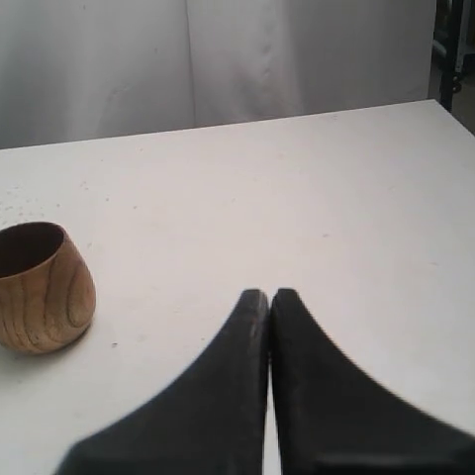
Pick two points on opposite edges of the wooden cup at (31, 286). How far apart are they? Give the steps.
Actual size ≈ 9.6 cm
Edges: (6, 228), (58, 349)
Size in the image = √((58 − 6)² + (349 − 228)²) = 132 px
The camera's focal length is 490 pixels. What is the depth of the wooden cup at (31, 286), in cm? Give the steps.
Depth = focal length × actual size / size in the image = 490 × 9.6 / 132 = 35.6 cm
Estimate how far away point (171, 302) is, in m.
0.394
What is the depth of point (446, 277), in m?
0.392
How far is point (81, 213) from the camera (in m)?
0.520
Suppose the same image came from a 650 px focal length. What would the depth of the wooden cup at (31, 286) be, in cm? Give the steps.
Depth = focal length × actual size / size in the image = 650 × 9.6 / 132 = 47.3 cm
